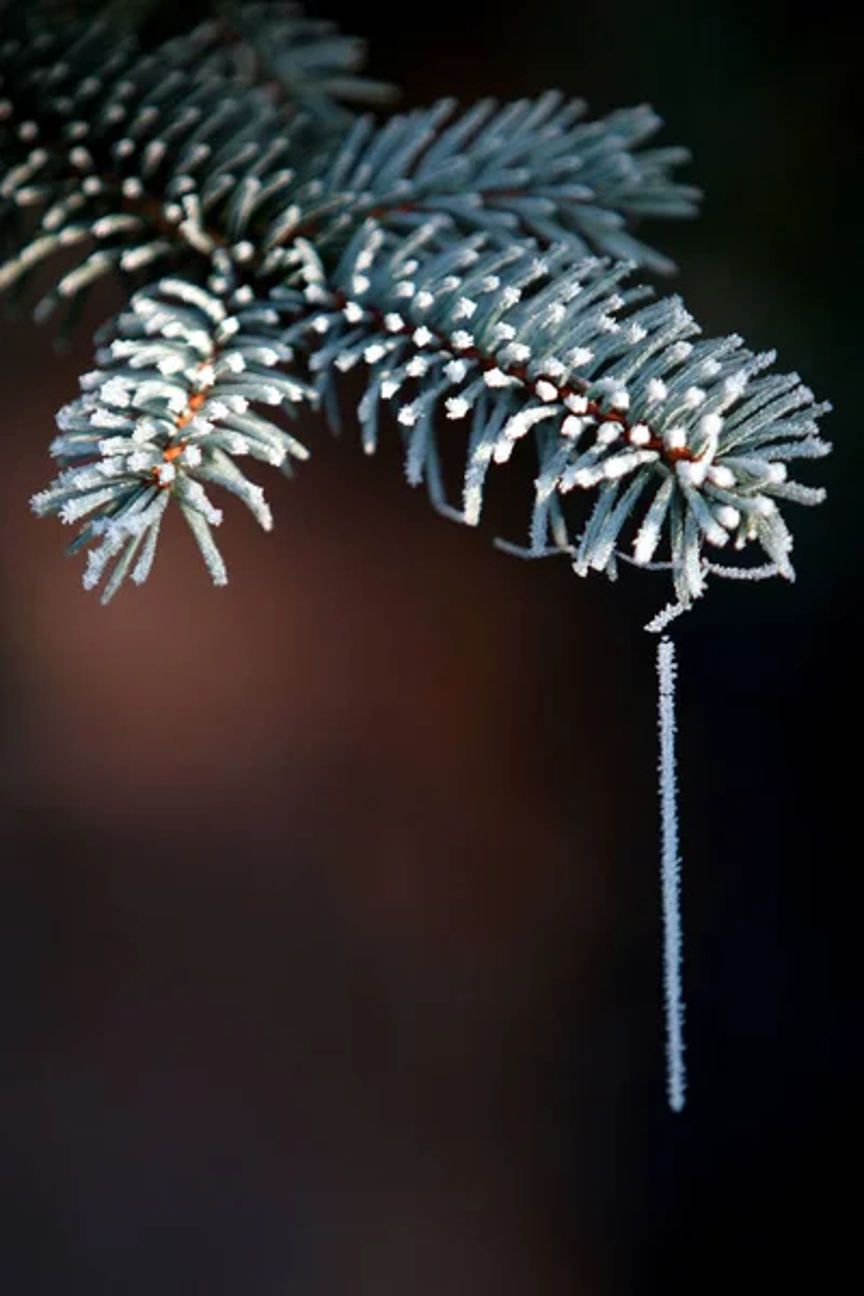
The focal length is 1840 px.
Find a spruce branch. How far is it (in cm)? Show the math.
Location: (567, 396)
Endpoints: (303, 275), (817, 500)
Span in pixels = √((817 − 303)² + (500 − 275)²) = 561 px
True span ≈ 10.0 cm
Distance from the camera = focal length × true span / span in pixels = 1840 × 10.0 / 561 = 32.8 cm
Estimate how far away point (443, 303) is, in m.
0.337
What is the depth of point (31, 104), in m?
0.384
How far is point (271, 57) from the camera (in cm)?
42.5
